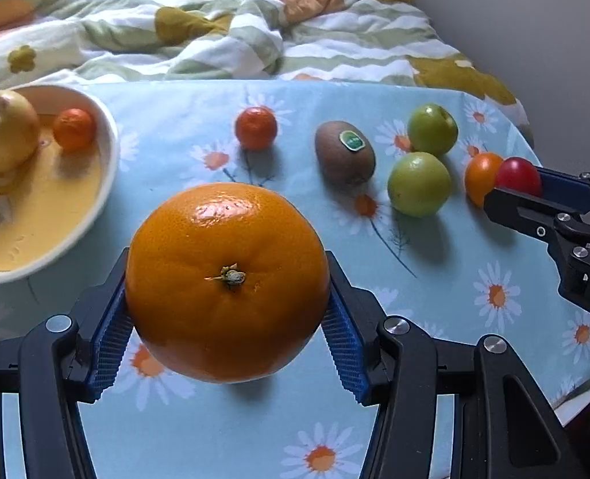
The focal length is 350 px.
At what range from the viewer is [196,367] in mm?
84

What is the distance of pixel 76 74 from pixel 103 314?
2.158ft

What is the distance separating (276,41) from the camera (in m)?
0.641

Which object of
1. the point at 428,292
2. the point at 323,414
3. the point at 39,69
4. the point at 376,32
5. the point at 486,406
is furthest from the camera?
the point at 376,32

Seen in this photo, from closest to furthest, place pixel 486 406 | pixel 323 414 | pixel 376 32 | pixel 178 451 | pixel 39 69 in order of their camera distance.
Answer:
pixel 486 406
pixel 178 451
pixel 323 414
pixel 39 69
pixel 376 32

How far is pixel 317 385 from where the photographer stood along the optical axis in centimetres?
22.8

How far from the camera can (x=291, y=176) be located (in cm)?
29.9

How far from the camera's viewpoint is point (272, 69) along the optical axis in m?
0.644

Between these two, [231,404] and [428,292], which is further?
[428,292]

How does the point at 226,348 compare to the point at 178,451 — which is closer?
the point at 226,348

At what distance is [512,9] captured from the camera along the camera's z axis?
0.685 metres

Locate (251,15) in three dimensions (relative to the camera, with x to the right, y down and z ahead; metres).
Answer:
(-0.075, -0.455, 0.619)

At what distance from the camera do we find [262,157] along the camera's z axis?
30.2cm

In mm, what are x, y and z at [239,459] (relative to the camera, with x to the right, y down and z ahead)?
(-27, 144, 195)

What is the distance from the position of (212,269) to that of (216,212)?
1.5cm

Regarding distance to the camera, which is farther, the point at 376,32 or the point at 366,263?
the point at 376,32

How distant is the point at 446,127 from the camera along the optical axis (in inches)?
12.18

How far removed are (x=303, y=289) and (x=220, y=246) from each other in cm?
2.3

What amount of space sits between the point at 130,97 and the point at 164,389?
27.1 cm

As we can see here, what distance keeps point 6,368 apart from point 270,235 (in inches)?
2.87

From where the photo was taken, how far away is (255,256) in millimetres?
82

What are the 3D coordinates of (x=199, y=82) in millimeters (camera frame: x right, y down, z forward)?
(-97, -162, 332)

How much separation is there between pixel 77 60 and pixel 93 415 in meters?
0.659
